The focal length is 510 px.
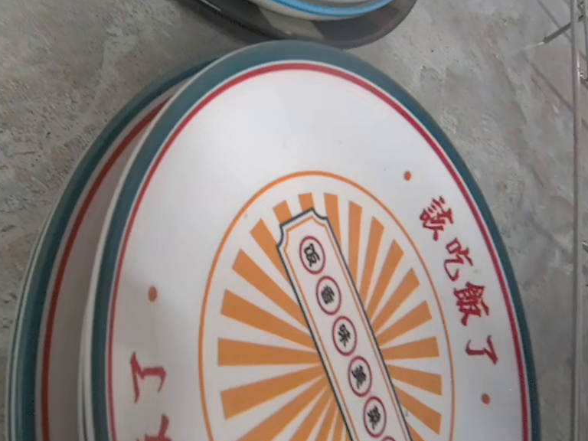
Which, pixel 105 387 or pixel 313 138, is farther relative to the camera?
pixel 313 138

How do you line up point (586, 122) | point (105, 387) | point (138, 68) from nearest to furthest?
point (105, 387)
point (138, 68)
point (586, 122)

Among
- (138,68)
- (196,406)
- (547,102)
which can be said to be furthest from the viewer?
(547,102)

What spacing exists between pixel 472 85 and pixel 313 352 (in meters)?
0.219

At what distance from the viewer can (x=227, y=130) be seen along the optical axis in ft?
0.473

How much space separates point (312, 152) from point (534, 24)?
0.297m

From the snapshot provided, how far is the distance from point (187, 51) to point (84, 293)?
4.43 inches

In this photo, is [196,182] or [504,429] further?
[504,429]

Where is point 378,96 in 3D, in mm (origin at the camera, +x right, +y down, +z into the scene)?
(27, -41, 192)

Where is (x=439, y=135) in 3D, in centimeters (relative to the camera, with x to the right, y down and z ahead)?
(5.2, -3.0, 21.4)

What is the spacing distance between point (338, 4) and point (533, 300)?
0.201 meters

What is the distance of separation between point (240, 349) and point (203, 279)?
0.022m

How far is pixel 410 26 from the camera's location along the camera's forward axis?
0.978ft

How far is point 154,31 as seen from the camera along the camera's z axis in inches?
7.06

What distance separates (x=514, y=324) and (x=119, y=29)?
0.184 metres

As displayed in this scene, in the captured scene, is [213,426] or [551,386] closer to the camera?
[213,426]

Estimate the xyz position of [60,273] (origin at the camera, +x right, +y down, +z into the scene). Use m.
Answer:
(-0.053, 0.011, 0.107)

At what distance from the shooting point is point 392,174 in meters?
0.202

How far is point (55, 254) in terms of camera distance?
10.9 cm

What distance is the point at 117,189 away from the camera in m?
0.112

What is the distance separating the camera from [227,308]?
0.463ft

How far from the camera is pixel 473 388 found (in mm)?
212

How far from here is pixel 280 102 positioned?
16.2 cm
